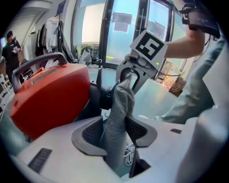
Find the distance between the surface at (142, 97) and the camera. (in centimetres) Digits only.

80.2

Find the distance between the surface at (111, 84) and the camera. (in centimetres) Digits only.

90.7

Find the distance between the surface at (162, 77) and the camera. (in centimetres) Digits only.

143.0

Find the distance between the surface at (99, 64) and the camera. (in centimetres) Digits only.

143.2

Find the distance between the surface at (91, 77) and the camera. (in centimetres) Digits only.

100.3

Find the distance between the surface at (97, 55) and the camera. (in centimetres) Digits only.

145.7

